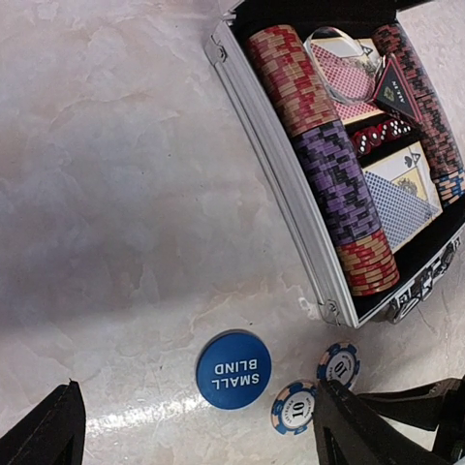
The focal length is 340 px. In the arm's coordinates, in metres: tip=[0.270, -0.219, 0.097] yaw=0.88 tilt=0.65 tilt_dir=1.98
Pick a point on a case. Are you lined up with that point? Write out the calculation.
Case: at (423, 261)
Spot straight below the gripper: (143, 344)
Gap right in the picture ≈ 0.194 m
Gap up in the picture ≈ 0.038 m
Picture right, in the arm's axes = (cos(yaw), sin(yaw)) = (cos(0.88), sin(0.88)) = (0.637, 0.771)
Picture up, in the arm's axes = (-sin(yaw), cos(yaw)) = (-0.771, 0.637)
Move = gap right × picture right + gap up × picture up = 0.194 × (0.637, 0.771) + 0.038 × (-0.771, 0.637) = (0.094, 0.174) m
New position = tip + move = (0.270, -0.219) + (0.094, 0.174) = (0.364, -0.045) m
Distance to move = √(0.094² + 0.174²) = 0.198 m
Lined up (within 0.02 m)? 0.198 ≥ 0.02, so no
